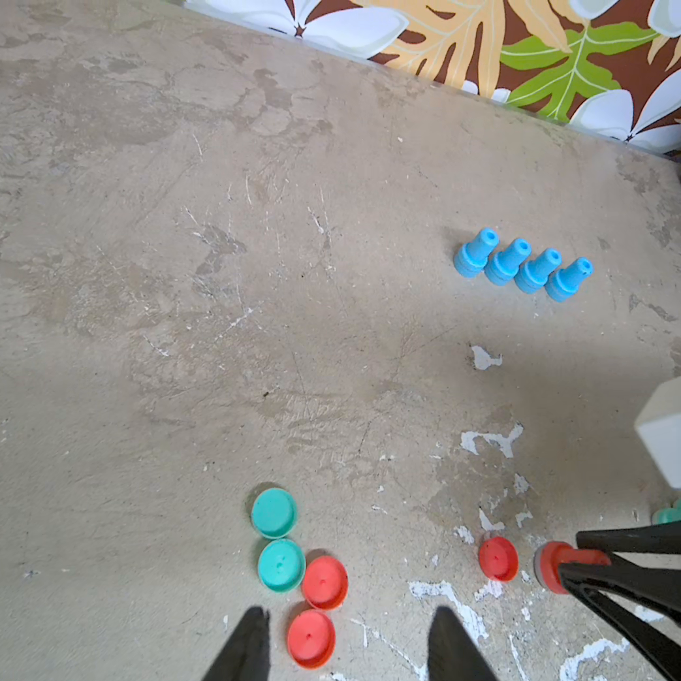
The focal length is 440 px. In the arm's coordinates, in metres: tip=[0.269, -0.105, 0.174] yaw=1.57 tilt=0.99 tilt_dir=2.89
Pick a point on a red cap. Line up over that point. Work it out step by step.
Red cap: at (326, 585)
Where the gripper would land: (245, 630)
Error right in the image: about 0.043 m
Error up in the image: about 0.021 m
Image right, in the arm's axes = (cos(yaw), sin(yaw)) = (cos(1.57), sin(1.57)) = (0.001, 1.000)
Image up, in the arm's axes = (-sin(yaw), cos(yaw)) = (-1.000, 0.001)
Move = error right * image right + error up * image up = 0.043 * (0.001, 1.000) + 0.021 * (-1.000, 0.001) = (-0.021, 0.043) m
Goal = tip + move = (0.269, -0.105) + (-0.021, 0.043) = (0.248, -0.062) m
Distance to move = sqrt((-0.021)^2 + 0.043^2) = 0.048 m
Lined up before the move (within 0.02 m)? 0.048 >= 0.02, so no
